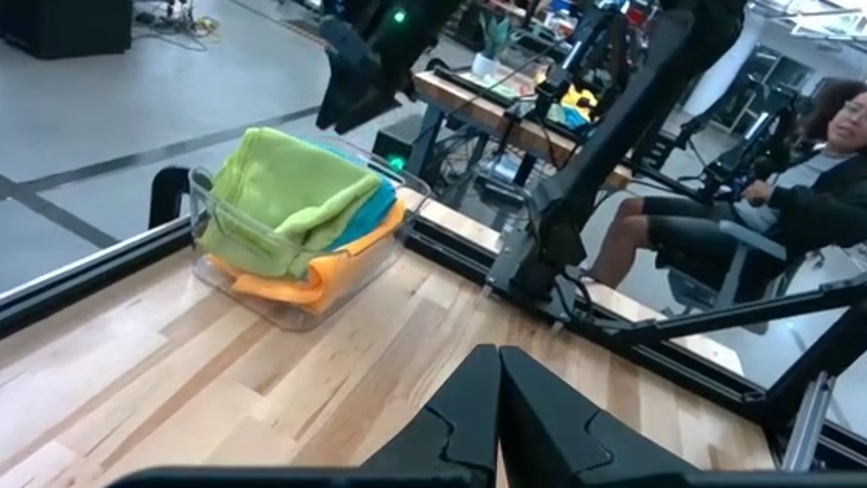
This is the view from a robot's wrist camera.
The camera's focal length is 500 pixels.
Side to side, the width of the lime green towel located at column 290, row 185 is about 5.1 inches.
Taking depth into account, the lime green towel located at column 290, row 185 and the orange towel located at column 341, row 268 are 5.2 inches apart.
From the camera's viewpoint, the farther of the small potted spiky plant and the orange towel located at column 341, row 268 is the small potted spiky plant.
